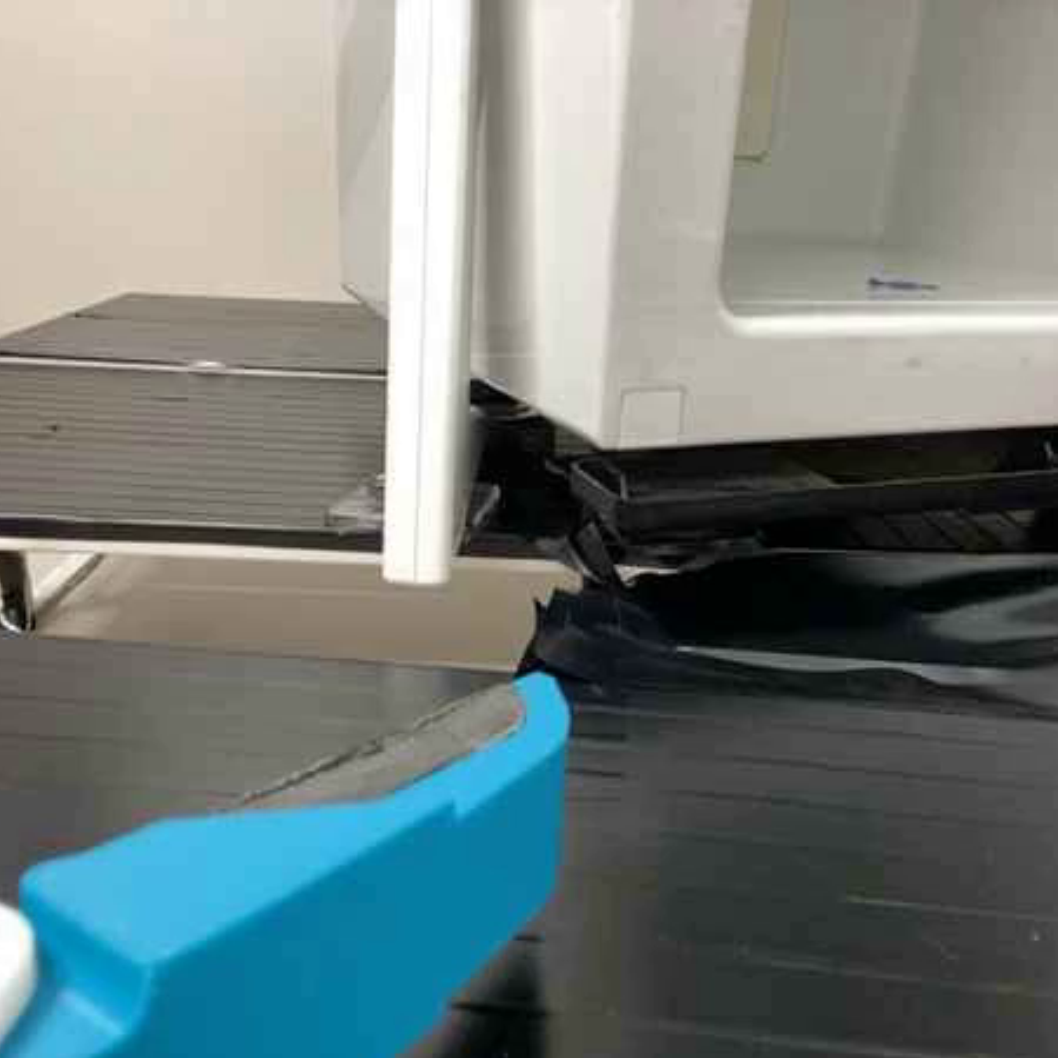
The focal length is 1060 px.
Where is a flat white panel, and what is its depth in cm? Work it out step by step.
Pixel: (433, 309)
Edge pixels: (388, 292), (471, 294)
Size in pixels = sqrt((471 - 388)^2 + (294 - 292)^2) = 83 px
Physical size: about 2.1 cm
Depth = focal length * physical size / size in pixels = 1060 * 2.1 / 83 = 26.8 cm
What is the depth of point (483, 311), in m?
0.329
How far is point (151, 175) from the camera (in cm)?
109.5
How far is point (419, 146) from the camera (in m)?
0.271
